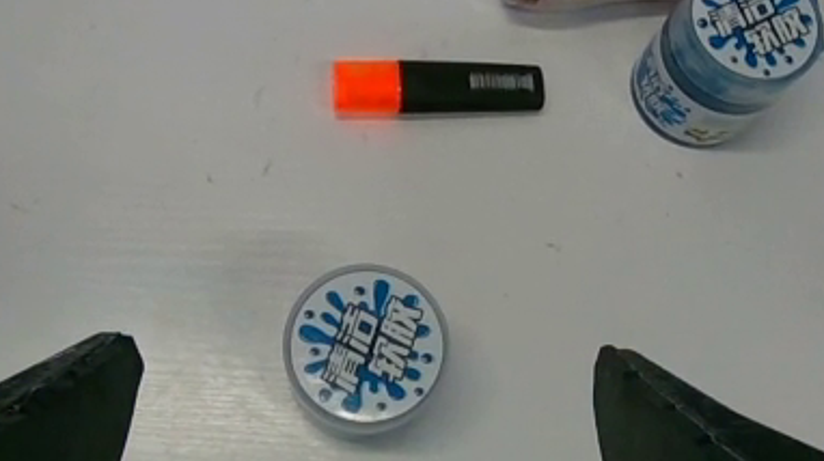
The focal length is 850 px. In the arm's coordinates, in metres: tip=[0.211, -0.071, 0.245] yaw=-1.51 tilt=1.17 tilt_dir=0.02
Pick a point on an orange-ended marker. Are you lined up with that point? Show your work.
Orange-ended marker: pixel (367, 87)
Where the gripper would land if it went straight down: (327, 454)
Gap right in the image ≈ 0.013 m
Gap up in the image ≈ 0.171 m
Image right, in the arm's axes = (cos(yaw), sin(yaw)) = (cos(-1.51), sin(-1.51)) = (0.061, -0.998)
Image up, in the arm's axes = (-sin(yaw), cos(yaw)) = (0.998, 0.061)
Move = gap right · image right + gap up · image up = 0.013 · (0.061, -0.998) + 0.171 · (0.998, 0.061) = (0.171, -0.003) m
Target = tip + move = (0.211, -0.071) + (0.171, -0.003) = (0.382, -0.074) m
Distance to move = √(0.171² + (-0.003)²) = 0.171 m
Lined up (within 0.02 m)? 0.171 ≥ 0.02, so no
